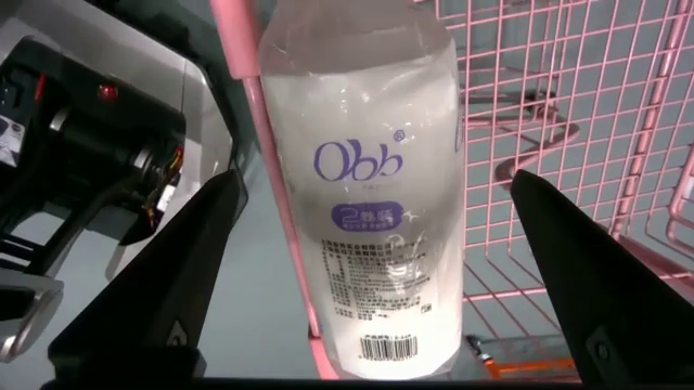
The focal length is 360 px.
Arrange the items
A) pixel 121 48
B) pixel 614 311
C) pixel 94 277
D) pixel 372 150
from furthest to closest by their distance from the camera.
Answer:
pixel 94 277 > pixel 121 48 > pixel 372 150 > pixel 614 311

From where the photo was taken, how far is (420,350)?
0.17 meters

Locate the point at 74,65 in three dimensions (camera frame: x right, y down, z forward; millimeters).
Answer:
(-442, -216, 591)

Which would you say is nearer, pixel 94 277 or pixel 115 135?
pixel 115 135

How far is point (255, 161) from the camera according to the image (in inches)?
34.35

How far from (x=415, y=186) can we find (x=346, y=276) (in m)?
0.05

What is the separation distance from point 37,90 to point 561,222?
800 mm

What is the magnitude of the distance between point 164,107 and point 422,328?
62.6cm

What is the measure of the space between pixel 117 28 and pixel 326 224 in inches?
24.50

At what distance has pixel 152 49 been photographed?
0.59 meters

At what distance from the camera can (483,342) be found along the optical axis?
143.9cm

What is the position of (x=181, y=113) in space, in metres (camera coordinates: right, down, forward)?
(-0.287, -0.149, 0.640)

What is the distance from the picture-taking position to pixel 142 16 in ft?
2.43

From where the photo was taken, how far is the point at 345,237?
0.14 metres

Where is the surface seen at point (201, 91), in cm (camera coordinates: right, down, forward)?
(-24.5, -18.1, 61.9)

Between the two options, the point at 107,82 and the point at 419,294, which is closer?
the point at 419,294

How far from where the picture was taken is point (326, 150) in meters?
0.12

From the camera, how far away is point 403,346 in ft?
0.55

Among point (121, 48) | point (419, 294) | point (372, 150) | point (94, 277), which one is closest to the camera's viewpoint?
point (372, 150)

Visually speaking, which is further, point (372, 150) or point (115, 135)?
point (115, 135)

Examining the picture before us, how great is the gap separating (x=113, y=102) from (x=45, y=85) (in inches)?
4.26

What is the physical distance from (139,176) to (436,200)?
70.6cm

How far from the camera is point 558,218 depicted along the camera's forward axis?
0.10 m
